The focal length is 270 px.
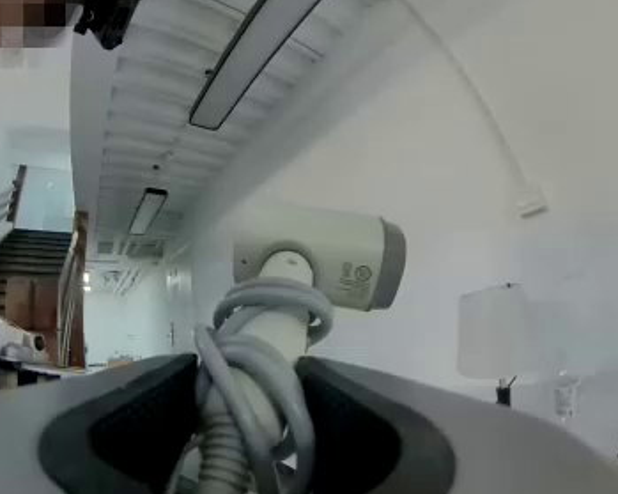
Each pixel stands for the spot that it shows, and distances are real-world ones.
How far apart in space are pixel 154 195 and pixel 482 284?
2.48 metres

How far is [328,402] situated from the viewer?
0.297ft

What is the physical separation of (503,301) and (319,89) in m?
1.56

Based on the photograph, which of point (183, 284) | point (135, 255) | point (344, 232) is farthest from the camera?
point (135, 255)

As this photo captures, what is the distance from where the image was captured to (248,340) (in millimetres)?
99

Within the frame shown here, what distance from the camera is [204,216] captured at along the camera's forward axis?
289.0 cm

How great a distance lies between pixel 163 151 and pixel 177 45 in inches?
43.76

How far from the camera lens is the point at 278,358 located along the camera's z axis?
3.96 inches

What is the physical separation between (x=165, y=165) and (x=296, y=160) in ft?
4.83

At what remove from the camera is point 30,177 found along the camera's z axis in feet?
11.13

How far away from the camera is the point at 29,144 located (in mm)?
2874

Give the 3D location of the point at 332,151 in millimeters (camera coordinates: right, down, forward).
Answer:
(141, -539, 1488)

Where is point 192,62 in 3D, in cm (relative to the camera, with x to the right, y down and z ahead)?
(-69.5, -116.5, 136.4)

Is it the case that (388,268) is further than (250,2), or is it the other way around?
(250,2)

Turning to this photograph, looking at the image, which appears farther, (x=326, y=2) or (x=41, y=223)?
(x=41, y=223)

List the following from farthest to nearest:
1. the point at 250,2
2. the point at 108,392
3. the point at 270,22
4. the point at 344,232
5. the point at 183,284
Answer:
the point at 183,284
the point at 250,2
the point at 270,22
the point at 344,232
the point at 108,392

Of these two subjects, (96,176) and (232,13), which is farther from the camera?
(96,176)

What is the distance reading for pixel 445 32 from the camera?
0.97 metres

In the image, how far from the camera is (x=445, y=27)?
3.184 ft

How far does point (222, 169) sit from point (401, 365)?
235.1 centimetres

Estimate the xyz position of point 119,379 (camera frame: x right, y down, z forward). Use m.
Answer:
(-0.060, 0.045, 0.070)

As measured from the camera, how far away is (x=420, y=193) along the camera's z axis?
111.1cm

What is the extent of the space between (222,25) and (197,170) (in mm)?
1580
